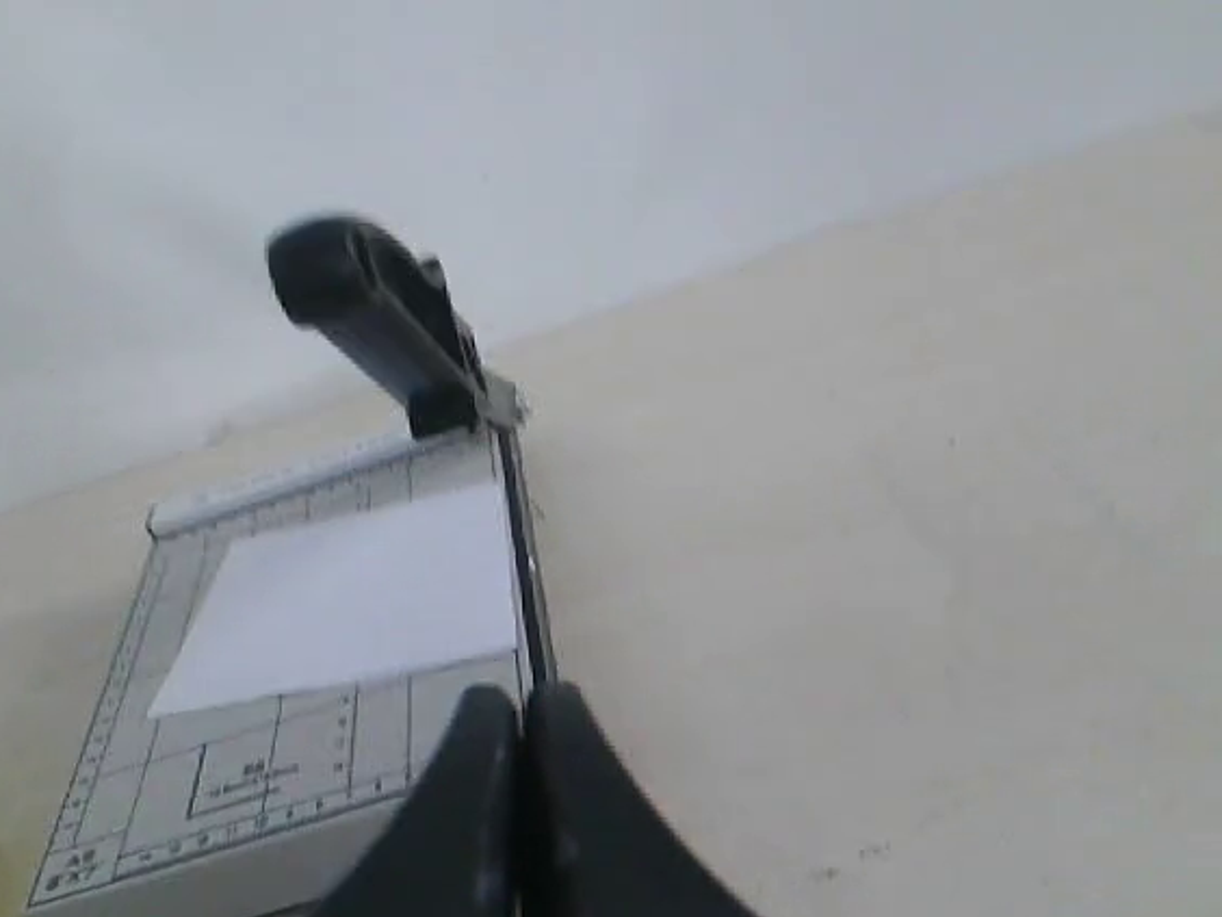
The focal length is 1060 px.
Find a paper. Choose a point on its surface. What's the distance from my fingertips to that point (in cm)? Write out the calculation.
Where the fingertips would meet: pixel (519, 757), depth ≈ 12.0 cm
Paper: pixel (391, 590), depth ≈ 42.0 cm
Ahead = object depth - fingertip depth = 42.0 - 12.0 = 30.0 cm
Right of the fingertips ≈ -5.2 cm
Down from the fingertips ≈ 1.4 cm
Straight-line distance = √(ahead² + right² + down²) = √(30.0² + (-5.2)² + 1.4²) = 30.5 cm
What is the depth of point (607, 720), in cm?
38.1
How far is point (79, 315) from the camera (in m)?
0.615
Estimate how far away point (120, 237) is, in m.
0.590
